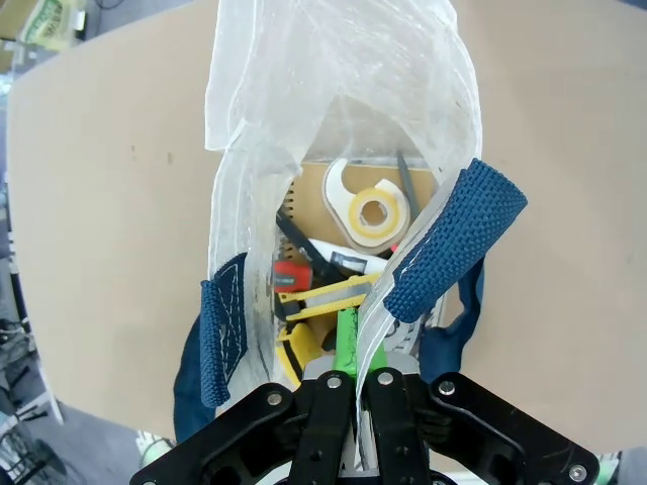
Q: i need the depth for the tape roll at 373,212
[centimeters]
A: 32.6 centimeters
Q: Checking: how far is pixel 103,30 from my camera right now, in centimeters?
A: 130.0 centimeters
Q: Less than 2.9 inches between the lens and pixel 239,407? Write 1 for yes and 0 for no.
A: 0
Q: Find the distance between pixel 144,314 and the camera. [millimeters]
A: 424 millimeters
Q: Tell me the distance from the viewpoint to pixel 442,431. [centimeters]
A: 9.4 centimeters
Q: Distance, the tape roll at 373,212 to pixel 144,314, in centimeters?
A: 31.6 centimeters
